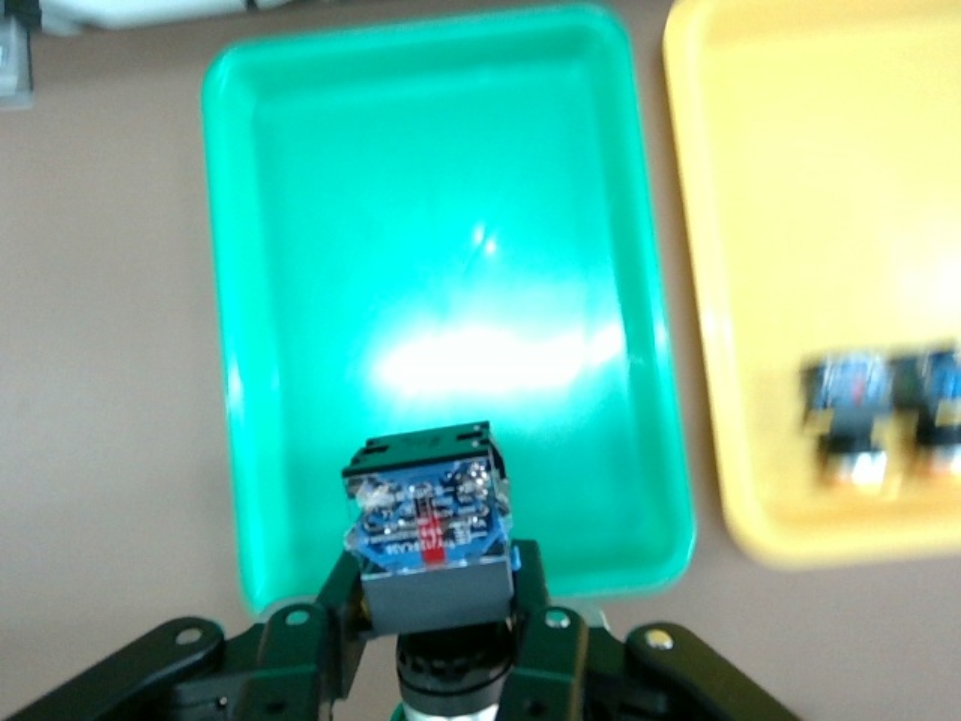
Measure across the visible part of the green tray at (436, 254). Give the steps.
Real size ≈ 25.1 cm
Edge pixels: (223, 332), (661, 294)
Apparent size = √((661 − 223)² + (332 − 294)²) = 440 px
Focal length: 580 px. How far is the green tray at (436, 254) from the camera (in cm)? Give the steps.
Distance from the camera = focal length × real size / apparent size = 580 × 25.1 / 440 = 33.1 cm
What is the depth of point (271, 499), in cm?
33.5
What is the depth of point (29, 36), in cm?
36.7
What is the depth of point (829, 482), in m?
0.342
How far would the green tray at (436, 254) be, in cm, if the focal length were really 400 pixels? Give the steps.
Distance from the camera = focal length × real size / apparent size = 400 × 25.1 / 440 = 22.8 cm
